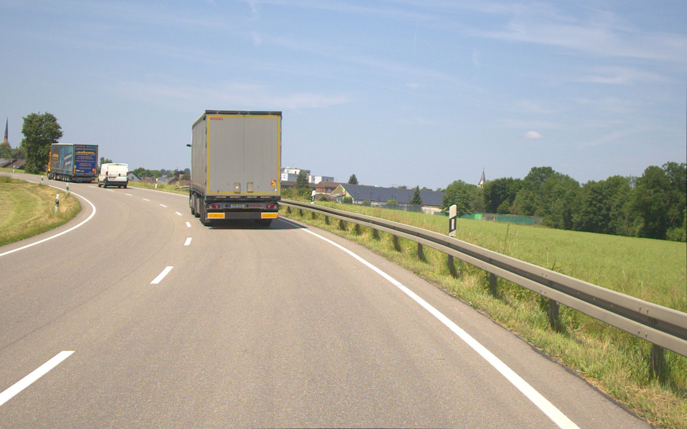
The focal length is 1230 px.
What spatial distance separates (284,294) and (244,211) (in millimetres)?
23335

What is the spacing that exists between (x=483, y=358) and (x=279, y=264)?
12944 mm

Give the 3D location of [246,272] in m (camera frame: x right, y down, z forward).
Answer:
(-1.67, 1.10, 21.58)

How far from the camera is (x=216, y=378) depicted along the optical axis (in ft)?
32.6

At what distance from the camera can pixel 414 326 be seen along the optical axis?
44.6 ft

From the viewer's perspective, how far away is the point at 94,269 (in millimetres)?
22060

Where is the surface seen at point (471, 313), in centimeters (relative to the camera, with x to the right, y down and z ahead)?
(159, 125, 1490)

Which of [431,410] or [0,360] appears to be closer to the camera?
[431,410]

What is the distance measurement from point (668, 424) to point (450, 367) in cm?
278

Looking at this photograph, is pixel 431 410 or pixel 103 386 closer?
pixel 431 410

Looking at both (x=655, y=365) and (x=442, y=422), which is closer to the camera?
(x=442, y=422)

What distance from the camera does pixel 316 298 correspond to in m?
16.9

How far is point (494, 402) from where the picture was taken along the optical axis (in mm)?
8803

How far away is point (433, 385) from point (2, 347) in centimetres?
443

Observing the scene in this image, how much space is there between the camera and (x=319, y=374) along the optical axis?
1017 centimetres

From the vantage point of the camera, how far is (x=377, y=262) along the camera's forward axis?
2438 cm

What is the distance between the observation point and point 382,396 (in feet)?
29.7

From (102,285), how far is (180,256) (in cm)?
715

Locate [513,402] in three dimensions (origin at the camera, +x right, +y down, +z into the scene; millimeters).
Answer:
(1238, 1374, 8827)

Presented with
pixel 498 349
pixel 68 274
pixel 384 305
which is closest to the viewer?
pixel 498 349

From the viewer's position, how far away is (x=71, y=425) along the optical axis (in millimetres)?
7839

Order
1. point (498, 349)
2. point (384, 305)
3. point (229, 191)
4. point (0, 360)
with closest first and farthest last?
point (0, 360)
point (498, 349)
point (384, 305)
point (229, 191)

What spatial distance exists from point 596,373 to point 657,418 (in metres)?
1.88
